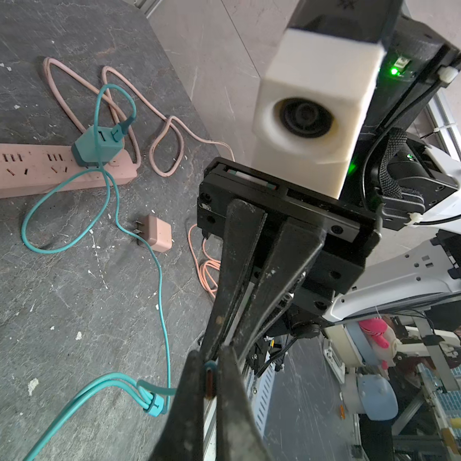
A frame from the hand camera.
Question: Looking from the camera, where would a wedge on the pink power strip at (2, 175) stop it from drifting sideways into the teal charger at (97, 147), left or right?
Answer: Right

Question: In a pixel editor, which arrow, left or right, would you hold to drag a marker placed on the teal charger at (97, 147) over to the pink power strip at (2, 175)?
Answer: Left

